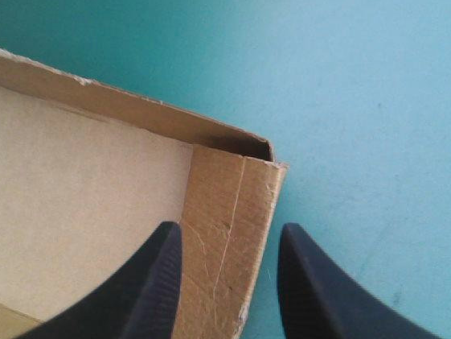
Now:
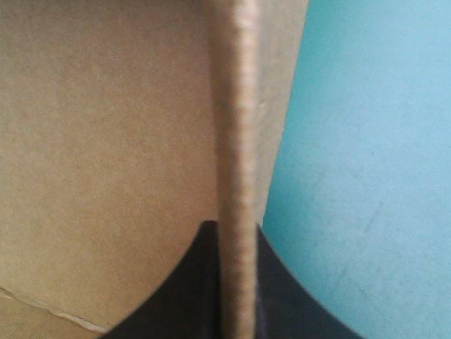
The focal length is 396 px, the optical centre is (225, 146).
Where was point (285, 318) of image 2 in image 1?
on the gripper
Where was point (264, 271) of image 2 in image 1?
on the gripper
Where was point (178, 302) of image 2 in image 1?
on the gripper
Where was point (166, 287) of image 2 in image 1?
on the gripper
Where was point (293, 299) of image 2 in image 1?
on the gripper
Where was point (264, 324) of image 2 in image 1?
on the gripper
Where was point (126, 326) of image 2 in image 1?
on the gripper
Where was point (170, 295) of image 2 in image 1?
on the gripper
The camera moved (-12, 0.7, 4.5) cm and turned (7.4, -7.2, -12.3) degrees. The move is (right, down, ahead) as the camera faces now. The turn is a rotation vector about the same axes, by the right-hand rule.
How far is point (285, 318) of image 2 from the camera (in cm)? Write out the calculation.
Match in image 1: it moves with the camera, so can't triangulate
Estimated depth ~ 7.1 cm
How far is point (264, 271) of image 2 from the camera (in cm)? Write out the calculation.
Match in image 1: it moves with the camera, so can't triangulate
Estimated depth ~ 8.9 cm
